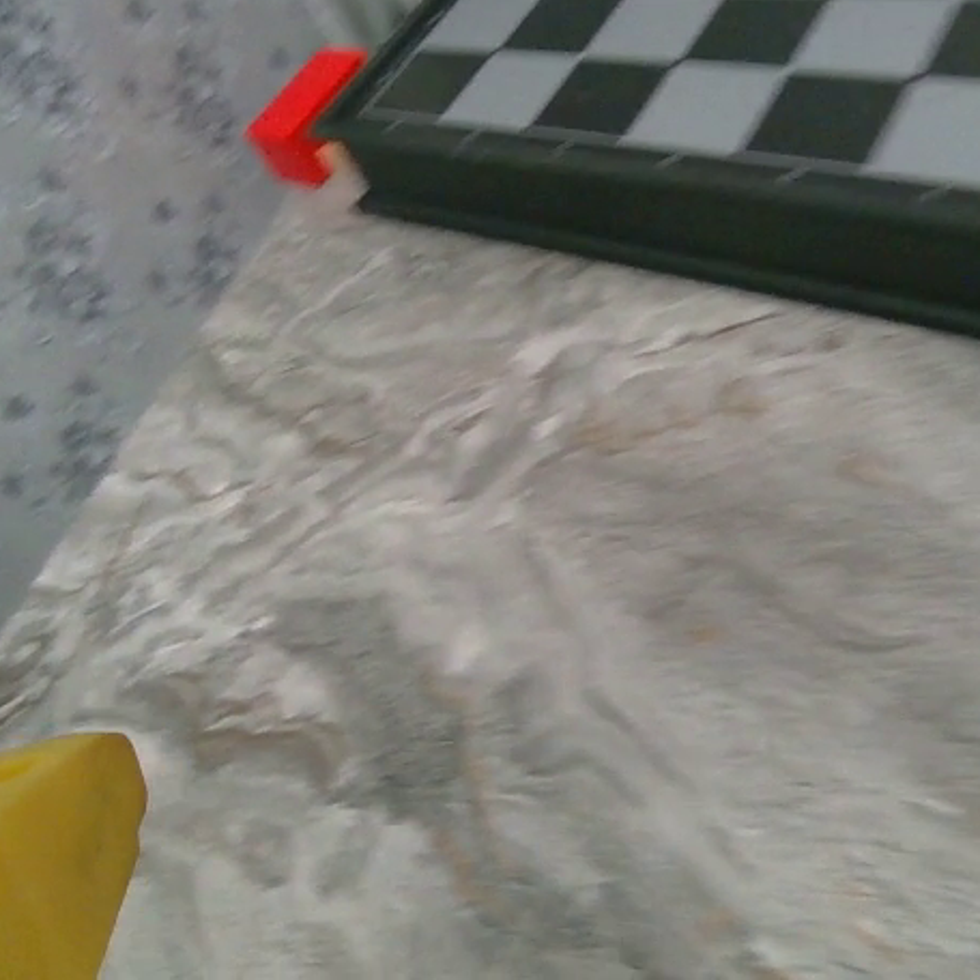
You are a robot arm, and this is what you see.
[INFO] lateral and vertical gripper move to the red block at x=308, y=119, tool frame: Left: 11.1 cm, then up: 5.0 cm
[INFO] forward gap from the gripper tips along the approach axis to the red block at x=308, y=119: 32.8 cm
